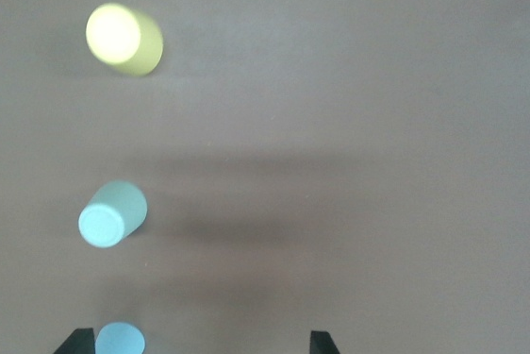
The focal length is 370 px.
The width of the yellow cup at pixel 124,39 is 6.2 cm.
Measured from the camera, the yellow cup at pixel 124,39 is 37.6 cm away.
